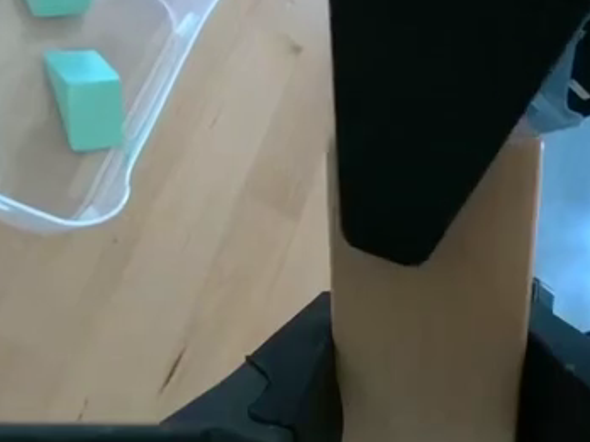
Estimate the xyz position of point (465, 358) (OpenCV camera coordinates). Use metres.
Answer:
(0.026, 0.021, 0.081)

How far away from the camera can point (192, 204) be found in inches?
14.46

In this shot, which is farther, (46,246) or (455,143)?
(46,246)

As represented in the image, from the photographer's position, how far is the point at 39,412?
30.3 cm

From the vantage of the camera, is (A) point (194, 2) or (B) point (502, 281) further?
(A) point (194, 2)

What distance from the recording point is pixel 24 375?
30.3 centimetres

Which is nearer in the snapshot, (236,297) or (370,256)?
(370,256)

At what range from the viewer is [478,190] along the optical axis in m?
0.073

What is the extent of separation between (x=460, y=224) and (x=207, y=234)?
0.303 m

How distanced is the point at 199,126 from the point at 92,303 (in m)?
0.133

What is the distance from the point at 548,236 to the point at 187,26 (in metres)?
1.750

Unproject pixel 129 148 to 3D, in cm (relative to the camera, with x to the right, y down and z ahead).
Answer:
(-9.9, -4.4, 34.9)

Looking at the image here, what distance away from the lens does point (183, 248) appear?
0.359 metres

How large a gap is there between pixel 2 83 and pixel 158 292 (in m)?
0.145

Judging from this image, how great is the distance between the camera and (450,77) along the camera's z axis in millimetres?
59

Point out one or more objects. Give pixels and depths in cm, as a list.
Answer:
- pale tan wooden block (431, 334): 8.1 cm

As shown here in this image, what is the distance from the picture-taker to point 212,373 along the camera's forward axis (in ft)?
1.158

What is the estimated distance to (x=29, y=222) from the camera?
0.948 feet
